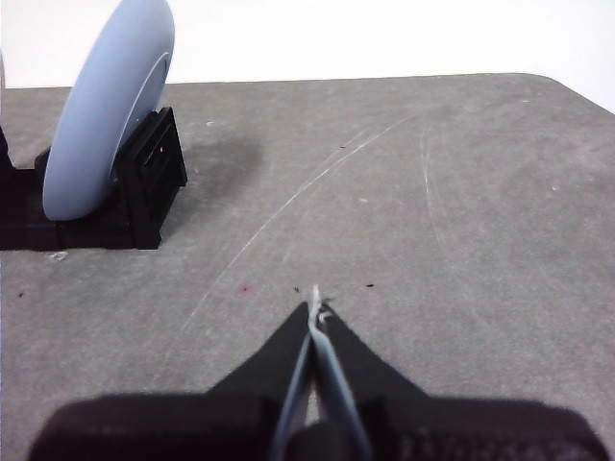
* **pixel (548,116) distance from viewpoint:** 58 centimetres
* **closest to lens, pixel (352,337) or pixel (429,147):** pixel (352,337)
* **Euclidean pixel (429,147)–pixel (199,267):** 31 centimetres
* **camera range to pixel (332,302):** 30 centimetres
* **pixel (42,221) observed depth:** 35 centimetres
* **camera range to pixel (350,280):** 32 centimetres
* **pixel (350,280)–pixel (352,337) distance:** 21 centimetres
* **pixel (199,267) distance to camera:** 33 centimetres
